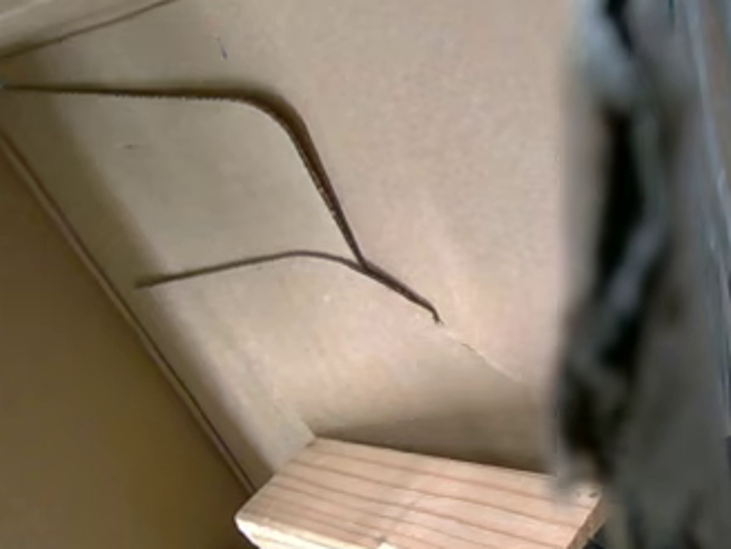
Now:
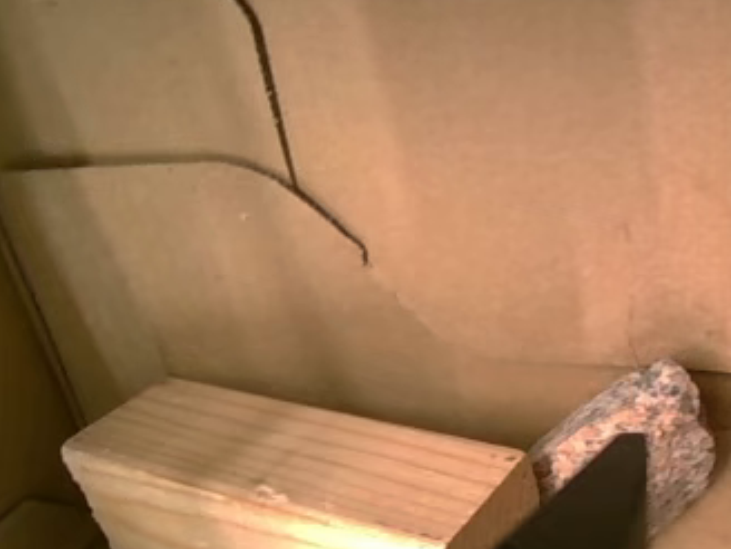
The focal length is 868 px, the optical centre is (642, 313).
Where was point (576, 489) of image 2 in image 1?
on the gripper
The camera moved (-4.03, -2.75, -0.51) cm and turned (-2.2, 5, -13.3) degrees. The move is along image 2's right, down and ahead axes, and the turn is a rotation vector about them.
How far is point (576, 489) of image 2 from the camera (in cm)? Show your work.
Match in image 1: it moves with the camera, so can't triangulate
Depth by eye ≈ 8.8 cm
